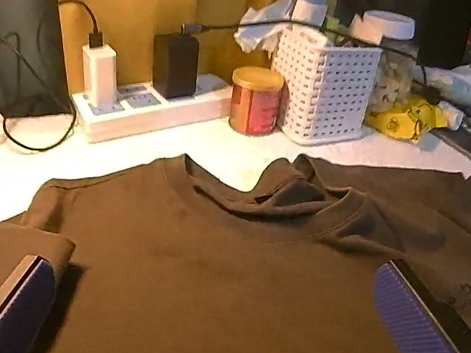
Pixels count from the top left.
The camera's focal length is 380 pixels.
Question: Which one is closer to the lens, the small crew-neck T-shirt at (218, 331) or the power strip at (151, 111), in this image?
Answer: The small crew-neck T-shirt is closest.

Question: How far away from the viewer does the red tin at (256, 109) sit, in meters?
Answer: 0.39 m from the camera.

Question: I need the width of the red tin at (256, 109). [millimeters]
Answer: Maybe 53 mm.

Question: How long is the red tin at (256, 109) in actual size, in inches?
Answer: About 3 in, I think.

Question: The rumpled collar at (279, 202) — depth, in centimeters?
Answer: Approximately 29 cm.

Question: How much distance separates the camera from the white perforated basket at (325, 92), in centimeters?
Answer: Somewhere near 37 cm.

